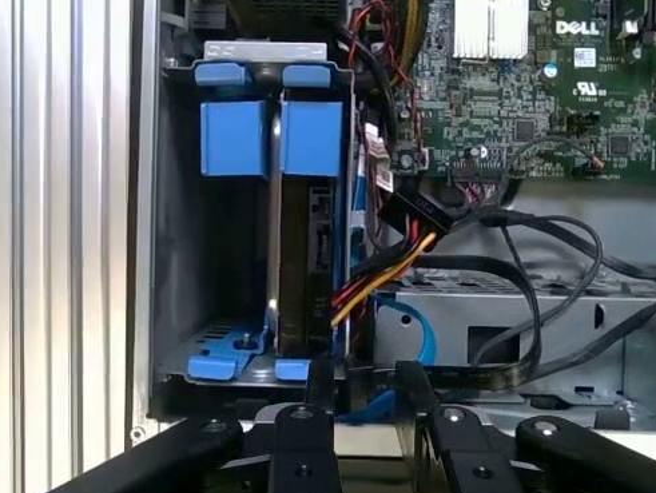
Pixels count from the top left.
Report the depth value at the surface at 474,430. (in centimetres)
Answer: Maybe 11.1 centimetres.
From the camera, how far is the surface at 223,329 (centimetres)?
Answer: Depth: 26.3 centimetres.
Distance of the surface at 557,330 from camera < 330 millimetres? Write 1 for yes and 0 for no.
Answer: 1
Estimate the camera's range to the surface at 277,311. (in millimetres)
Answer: Approximately 199 millimetres.
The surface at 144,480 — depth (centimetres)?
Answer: The camera is 9.0 centimetres from the surface at 144,480.
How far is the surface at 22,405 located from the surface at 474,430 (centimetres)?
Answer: The distance is about 35.6 centimetres.
